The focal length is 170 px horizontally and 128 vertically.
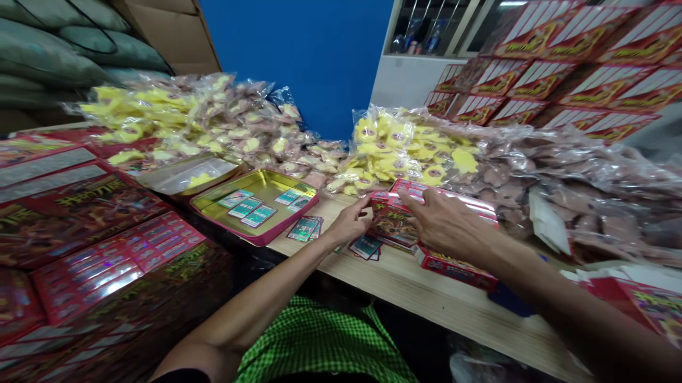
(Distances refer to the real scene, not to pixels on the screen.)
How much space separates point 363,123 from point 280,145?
1.017 feet

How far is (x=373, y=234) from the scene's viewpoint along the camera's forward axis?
417mm

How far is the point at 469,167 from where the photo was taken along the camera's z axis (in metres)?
0.515

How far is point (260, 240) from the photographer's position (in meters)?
0.386

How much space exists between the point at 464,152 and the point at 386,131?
0.862 feet

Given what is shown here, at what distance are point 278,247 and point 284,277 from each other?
149mm

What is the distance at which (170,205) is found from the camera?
421 mm

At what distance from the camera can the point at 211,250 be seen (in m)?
0.395

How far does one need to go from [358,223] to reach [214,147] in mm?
639

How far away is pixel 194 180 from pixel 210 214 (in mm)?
129

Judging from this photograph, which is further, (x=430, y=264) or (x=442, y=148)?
(x=442, y=148)

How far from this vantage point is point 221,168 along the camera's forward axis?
56.1 cm

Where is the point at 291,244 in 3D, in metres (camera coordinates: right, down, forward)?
(-0.107, 0.169, 0.407)

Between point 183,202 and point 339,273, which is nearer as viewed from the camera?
point 339,273

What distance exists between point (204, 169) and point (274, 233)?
0.336 m

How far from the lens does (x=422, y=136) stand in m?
0.545

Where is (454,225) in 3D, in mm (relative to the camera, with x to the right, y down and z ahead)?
(155, 57, 217)

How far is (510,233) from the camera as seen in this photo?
50.0cm

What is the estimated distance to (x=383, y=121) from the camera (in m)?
0.496

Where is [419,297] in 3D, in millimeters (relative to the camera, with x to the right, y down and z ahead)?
(163, 272, 326)

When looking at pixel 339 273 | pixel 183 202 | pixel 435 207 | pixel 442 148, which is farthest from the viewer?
pixel 442 148

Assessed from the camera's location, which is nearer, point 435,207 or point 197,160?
point 435,207

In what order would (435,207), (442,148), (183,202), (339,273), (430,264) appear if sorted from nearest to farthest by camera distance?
(435,207), (430,264), (339,273), (183,202), (442,148)
